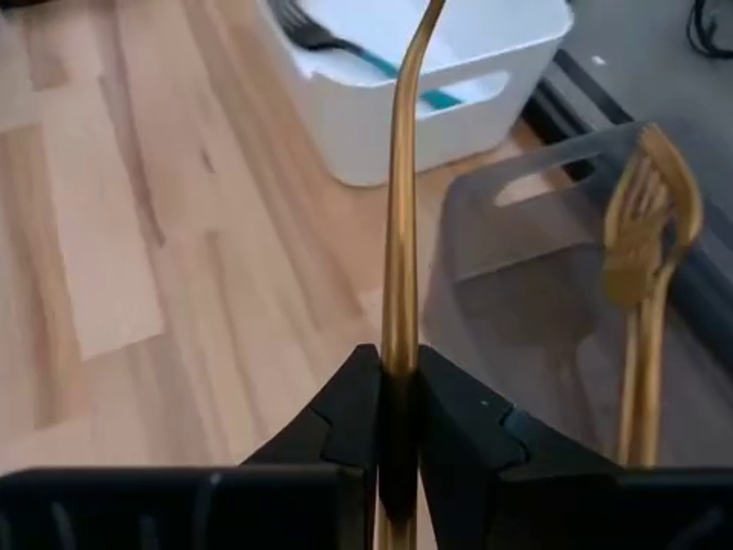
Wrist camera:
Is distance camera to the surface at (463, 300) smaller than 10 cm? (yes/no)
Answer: No.
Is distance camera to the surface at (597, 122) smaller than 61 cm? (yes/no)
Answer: Yes.
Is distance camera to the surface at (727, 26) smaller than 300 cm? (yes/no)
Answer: Yes.
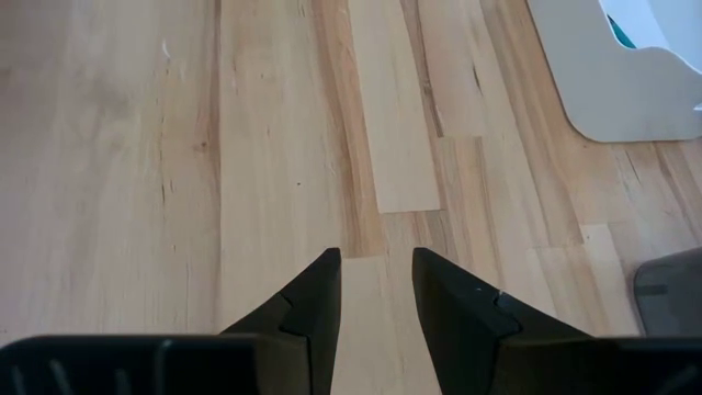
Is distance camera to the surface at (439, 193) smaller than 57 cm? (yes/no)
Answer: Yes.
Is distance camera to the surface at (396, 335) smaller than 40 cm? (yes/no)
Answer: Yes.
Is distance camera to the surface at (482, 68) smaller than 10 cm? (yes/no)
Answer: No.
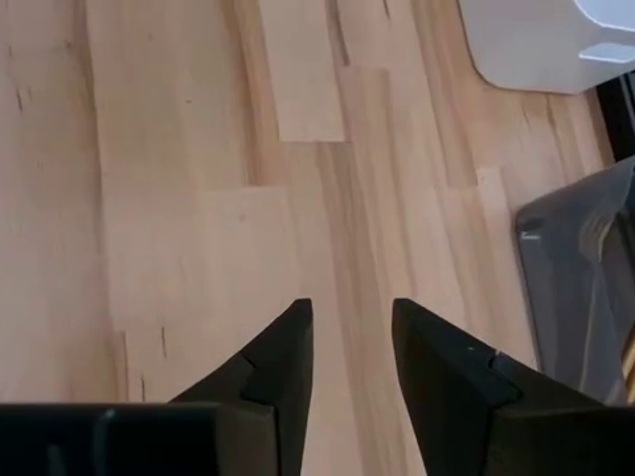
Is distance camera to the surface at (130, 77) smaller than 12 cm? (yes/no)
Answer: No.
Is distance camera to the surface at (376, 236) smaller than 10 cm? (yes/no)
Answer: No.
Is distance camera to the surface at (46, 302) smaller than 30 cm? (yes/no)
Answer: Yes.
